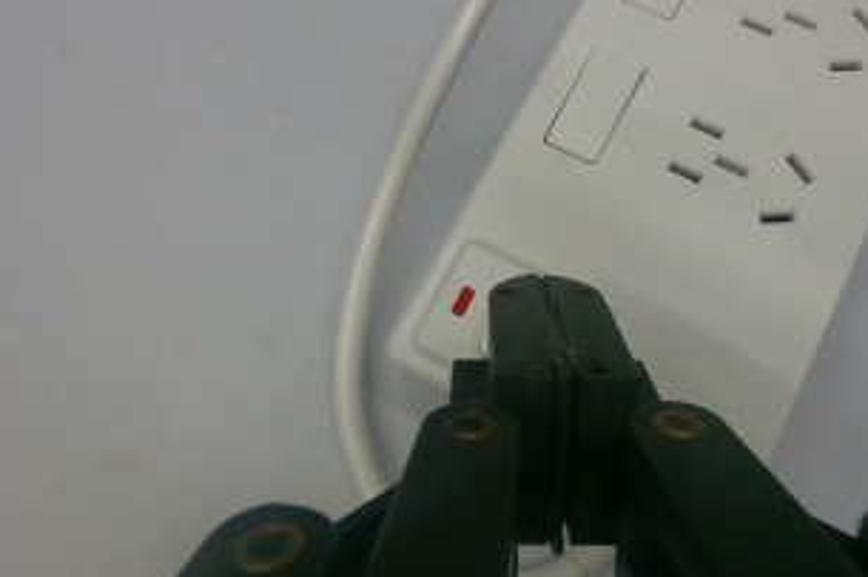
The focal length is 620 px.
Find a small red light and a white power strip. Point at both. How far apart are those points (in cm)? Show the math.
Small red light: at (462, 299), depth ≈ 13.7 cm
White power strip: at (681, 186), depth ≈ 14.3 cm
Offset in the image plane ≈ 5.7 cm
Depth offset = 14.3 - 13.7 = 0.6 cm
Straight-line distance = sqrt(offset in the image plane^2 + depth offset^2) = sqrt(5.7^2 + 0.6^2) = 5.7 cm
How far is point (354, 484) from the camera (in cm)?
15.5
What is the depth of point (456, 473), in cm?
6.6
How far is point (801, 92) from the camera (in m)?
0.147
